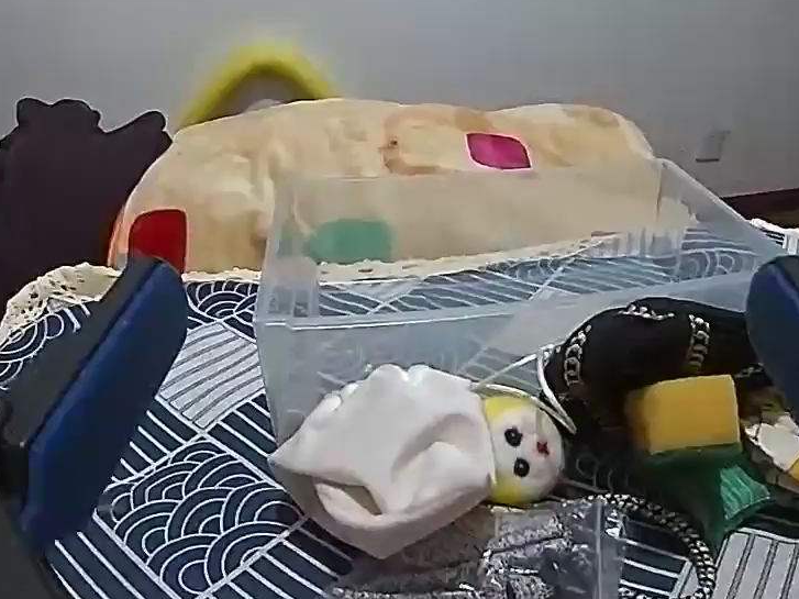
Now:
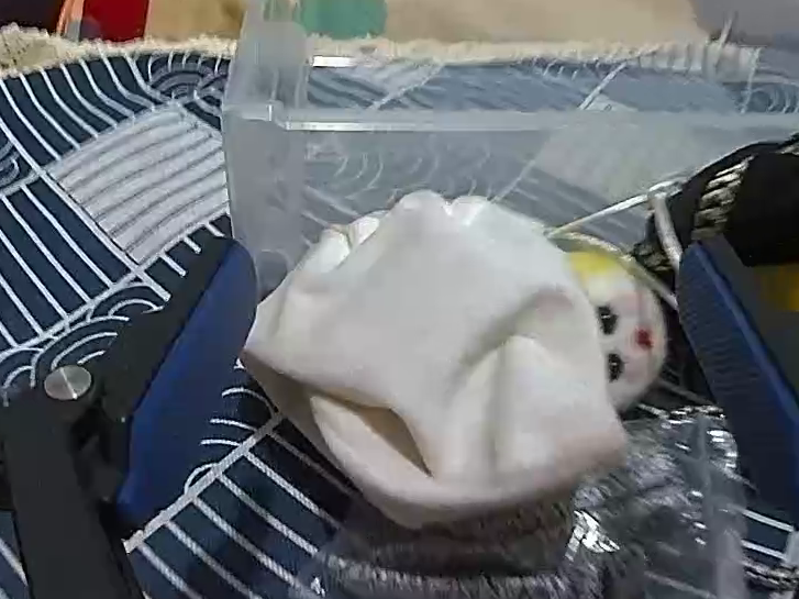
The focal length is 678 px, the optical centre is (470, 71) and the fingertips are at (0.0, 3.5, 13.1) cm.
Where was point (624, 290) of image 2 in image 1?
[528, 418]
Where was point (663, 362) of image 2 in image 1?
[563, 465]
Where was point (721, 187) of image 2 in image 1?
[576, 342]
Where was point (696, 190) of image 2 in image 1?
[564, 347]
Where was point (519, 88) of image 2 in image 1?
[483, 288]
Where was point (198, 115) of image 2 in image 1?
[238, 328]
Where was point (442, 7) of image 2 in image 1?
[446, 220]
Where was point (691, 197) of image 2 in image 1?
[562, 352]
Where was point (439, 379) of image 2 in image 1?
[389, 466]
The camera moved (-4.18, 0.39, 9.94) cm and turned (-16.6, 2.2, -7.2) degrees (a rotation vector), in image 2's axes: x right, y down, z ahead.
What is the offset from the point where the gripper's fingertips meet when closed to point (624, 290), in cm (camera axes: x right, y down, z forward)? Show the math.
In image 1: (528, 418)
Lens distortion: noticeable, but triangulation still works here
Corrected for the turn = (528, 418) rotated by (16.6, -2.2, 7.2) degrees = (469, 199)
Shift in x = 469 − 624 = -155 px
Pixels from centre = 469 − 470 = -1 px
Depth = (focal length × move right − pixels from centre × move ahead) ÷ shift = (678 × (-4.18) − (-1) × 9.94) ÷ (-155) = (-2834.04 − (-9.94)) ÷ (-155) = -2824.1 ÷ (-155) = 18.2 cm
Right of the camera ≈ 4.4 cm
Down from the camera ≈ 6.2 cm
From the fingertips = (right, down, depth) − fingertips = (4.4, 6.2, 18.2) − (0.0, 3.5, 13.1) = (4.4, 2.7, 5.1) cm
Would the fingertips close on that exact spot? no
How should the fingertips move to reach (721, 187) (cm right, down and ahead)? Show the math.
In image 1: (576, 342)
Lens distortion: noticeable, but triangulation still works here
Corrected for the turn = (576, 342) rotated by (16.6, -2.2, 7.2) degrees = (523, 141)
Shift in x = 523 − 721 = -198 px
Pixels from centre = 523 − 470 = 53 px
Depth = (focal length × move right − pixels from centre × move ahead) ÷ shift = (678 × (-4.18) − 53 × 9.94) ÷ (-198) = (-2834.04 − 526.82) ÷ (-198) = -3360.86 ÷ (-198) = 17.0 cm
Right of the camera ≈ 6.7 cm
Down from the camera ≈ 3.1 cm
From the fingertips = (right, down, depth) − fingertips = (6.7, 3.1, 17.0) − (0.0, 3.5, 13.1) = (6.7, -0.4, 3.9) cm
Would the fingertips close on that exact spot? no
